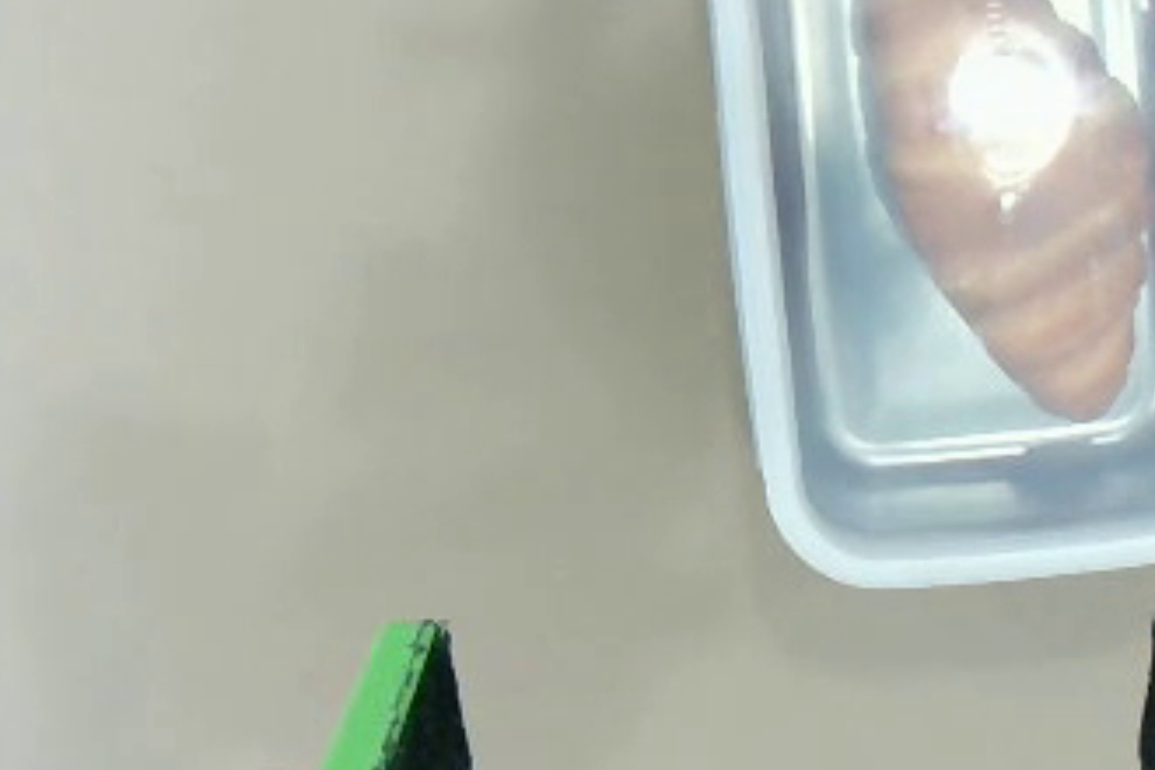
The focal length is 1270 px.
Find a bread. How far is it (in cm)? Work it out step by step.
Position in the image: (1016, 159)
Edge pixels: (886, 184), (1147, 152)
Apparent size = sqrt((1147 - 886)**2 + (184 - 152)**2) = 263 px
Physical size ~ 7.0 cm
Depth = focal length * physical size / apparent size = 1270 * 7.0 / 263 = 33.8 cm
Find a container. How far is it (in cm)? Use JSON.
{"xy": [915, 470], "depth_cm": 38.7}
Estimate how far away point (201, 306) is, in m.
0.39
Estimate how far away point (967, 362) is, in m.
0.38
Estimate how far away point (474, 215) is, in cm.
37.5
